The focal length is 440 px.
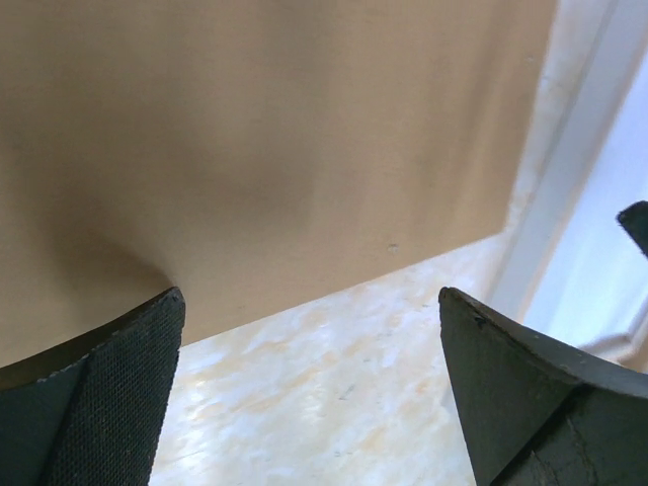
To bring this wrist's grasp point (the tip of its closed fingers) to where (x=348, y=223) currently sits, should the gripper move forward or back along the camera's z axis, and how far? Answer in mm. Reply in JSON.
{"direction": "forward", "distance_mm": 44}

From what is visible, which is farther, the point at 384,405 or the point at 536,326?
the point at 536,326

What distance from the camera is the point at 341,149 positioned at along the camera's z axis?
173 mm

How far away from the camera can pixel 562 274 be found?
0.36m

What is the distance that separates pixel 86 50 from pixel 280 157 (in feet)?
0.23

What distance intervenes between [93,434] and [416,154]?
0.537 ft

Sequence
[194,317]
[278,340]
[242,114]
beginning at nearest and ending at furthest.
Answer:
[242,114] → [194,317] → [278,340]

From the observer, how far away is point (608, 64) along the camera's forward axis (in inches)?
10.26

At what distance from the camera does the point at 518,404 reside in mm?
93

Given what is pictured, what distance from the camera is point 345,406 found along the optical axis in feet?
0.83

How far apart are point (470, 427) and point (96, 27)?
0.478 feet

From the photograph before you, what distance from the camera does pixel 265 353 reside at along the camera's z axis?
7.77 inches

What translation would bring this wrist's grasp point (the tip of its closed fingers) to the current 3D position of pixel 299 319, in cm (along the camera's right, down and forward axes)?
(-0.7, 1.6, 5.1)

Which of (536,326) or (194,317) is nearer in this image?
(194,317)

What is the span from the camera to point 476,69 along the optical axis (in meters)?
0.20

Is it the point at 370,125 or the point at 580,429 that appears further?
the point at 370,125

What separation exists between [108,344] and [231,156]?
7.6 cm

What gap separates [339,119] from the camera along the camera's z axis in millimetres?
167

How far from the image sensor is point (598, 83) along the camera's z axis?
264 millimetres

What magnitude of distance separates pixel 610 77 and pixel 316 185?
21.5 cm

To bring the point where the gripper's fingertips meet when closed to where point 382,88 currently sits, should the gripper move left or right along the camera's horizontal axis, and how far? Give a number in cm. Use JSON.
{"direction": "right", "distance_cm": 2.7}

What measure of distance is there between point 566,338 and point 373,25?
388 mm

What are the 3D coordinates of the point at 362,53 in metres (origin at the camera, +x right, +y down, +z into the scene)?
(0.014, -0.070, 0.160)

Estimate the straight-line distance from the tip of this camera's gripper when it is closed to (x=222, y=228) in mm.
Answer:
42

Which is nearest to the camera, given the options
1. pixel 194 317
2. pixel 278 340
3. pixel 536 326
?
pixel 194 317

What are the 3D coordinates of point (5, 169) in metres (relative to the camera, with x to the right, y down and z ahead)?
(-0.084, -0.019, 0.111)

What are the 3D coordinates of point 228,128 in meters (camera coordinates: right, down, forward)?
(-0.031, -0.038, 0.142)
